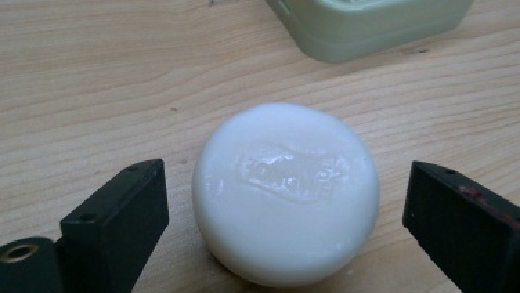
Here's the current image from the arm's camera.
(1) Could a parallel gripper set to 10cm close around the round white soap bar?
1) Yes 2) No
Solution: 1)
